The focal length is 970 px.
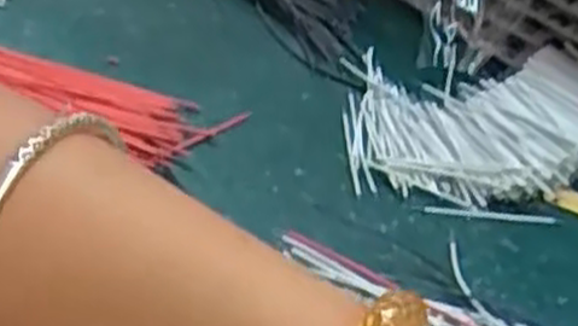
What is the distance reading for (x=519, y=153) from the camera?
32.4 centimetres

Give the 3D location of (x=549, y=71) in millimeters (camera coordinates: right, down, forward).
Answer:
(94, -33, 353)

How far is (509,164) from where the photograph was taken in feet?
1.05

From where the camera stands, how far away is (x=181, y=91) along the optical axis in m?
0.36

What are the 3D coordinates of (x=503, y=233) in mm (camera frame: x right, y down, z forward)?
(67, 22, 310)

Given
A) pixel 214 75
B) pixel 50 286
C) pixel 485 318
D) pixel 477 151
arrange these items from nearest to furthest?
pixel 50 286
pixel 485 318
pixel 477 151
pixel 214 75

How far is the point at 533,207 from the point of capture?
31.7 centimetres

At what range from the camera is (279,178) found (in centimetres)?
32.9

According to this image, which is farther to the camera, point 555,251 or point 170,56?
point 170,56

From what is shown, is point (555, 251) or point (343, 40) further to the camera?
point (343, 40)

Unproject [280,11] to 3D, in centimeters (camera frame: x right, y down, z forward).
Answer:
(-0.3, -6.1, 38.8)

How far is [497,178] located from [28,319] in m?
0.17

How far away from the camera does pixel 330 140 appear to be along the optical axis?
1.114 ft

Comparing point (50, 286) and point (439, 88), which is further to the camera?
point (439, 88)

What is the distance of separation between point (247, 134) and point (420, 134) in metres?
0.06

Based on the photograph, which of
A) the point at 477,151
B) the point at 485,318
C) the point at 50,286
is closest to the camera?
the point at 50,286

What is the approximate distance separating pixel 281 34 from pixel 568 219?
0.442 feet

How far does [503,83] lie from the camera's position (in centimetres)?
34.8

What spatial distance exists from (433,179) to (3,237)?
0.525ft

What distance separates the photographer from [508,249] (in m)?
0.31

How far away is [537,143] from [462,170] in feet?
0.09

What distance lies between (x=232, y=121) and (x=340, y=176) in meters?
0.05

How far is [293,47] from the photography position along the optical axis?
1.252ft
